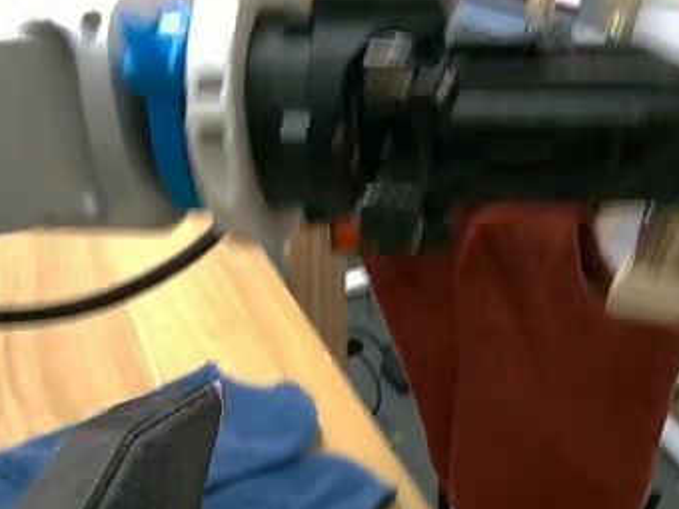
Operator: How far into the scene is the spot at (218, 214), counting from the camera (m)?
Robot: The camera is separated from the spot at (218, 214) by 0.184 metres.
Operator: Who's farther from the camera here, the spot at (262, 52) or the spot at (136, 214)?
Robot: Ranking the spot at (262, 52) and the spot at (136, 214) by depth, the farther comes out as the spot at (136, 214).
Operator: Is the spot at (306, 12) in excess of 0.4 metres from the lens?
Robot: No
